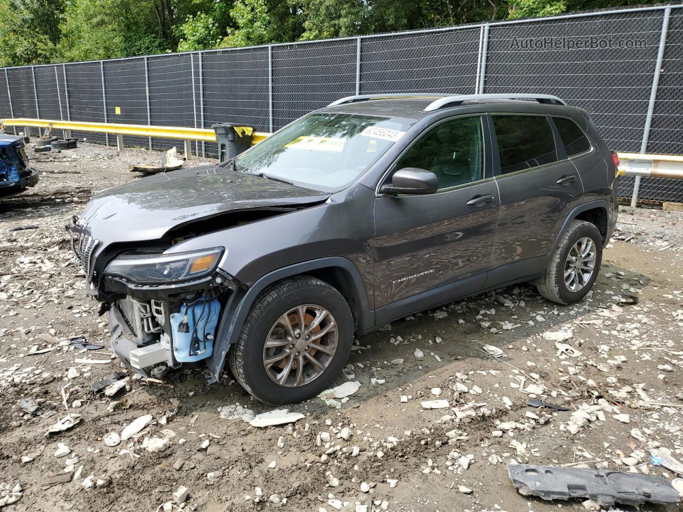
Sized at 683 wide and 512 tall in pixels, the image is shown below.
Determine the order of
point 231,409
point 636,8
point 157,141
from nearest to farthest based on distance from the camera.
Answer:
point 231,409 < point 636,8 < point 157,141

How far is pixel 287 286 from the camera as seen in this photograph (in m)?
3.27

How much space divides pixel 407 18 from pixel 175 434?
21356 mm

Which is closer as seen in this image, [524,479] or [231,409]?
[524,479]

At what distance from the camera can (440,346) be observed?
436cm

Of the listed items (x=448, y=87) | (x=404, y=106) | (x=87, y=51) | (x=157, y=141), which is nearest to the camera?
(x=404, y=106)

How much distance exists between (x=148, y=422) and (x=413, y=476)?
1.60m

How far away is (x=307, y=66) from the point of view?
1273 cm

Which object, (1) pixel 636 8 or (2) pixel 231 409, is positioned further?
(1) pixel 636 8

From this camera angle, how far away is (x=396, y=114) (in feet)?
13.5

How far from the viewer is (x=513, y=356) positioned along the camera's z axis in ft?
13.9

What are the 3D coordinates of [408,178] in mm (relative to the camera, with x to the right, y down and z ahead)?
(431, -496, 3527)

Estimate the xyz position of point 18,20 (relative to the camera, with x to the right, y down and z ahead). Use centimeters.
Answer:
(-1906, -1395, 3238)

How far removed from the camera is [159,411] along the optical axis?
3.42 metres

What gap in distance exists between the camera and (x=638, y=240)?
7.46m

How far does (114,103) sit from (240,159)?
51.8 ft

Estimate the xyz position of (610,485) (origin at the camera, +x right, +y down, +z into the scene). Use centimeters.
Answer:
(137, 117, 279)

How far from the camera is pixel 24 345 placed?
4227 millimetres

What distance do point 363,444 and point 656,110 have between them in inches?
321

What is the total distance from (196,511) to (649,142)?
8.96 meters

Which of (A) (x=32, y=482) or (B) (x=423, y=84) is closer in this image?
(A) (x=32, y=482)

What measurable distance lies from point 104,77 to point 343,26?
333 inches

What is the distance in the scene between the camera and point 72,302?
5039 millimetres
